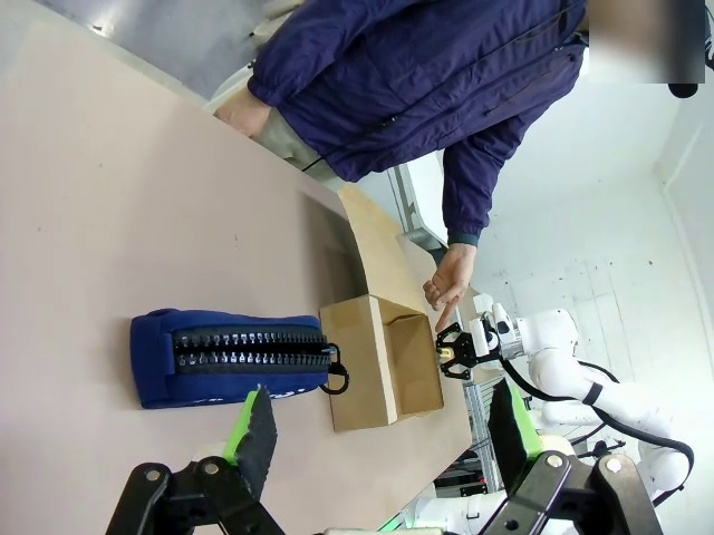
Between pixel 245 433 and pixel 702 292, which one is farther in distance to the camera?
pixel 702 292

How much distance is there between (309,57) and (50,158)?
1.220ft

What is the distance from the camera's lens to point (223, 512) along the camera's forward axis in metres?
0.079

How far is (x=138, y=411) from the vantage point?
0.976 feet

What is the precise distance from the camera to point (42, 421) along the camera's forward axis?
21.7 centimetres

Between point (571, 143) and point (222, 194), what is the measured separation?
2862 millimetres

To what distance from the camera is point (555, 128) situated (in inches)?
96.67

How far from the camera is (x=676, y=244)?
264.8cm

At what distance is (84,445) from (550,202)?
3647mm

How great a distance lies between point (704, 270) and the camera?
2.414 m

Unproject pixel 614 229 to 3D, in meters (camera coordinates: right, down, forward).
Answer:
(2.186, -0.380, 2.958)

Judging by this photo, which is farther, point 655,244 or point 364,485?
point 655,244

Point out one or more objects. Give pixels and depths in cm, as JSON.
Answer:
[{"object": "open brown cardboard box", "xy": [359, 373], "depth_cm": 54.2}]

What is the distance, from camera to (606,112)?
2.290 meters

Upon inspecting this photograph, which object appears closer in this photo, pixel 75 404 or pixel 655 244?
pixel 75 404

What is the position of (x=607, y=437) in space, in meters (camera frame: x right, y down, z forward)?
(1.551, 1.018, 2.031)

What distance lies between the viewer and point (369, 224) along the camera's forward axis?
2.201 feet

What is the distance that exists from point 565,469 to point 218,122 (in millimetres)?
548
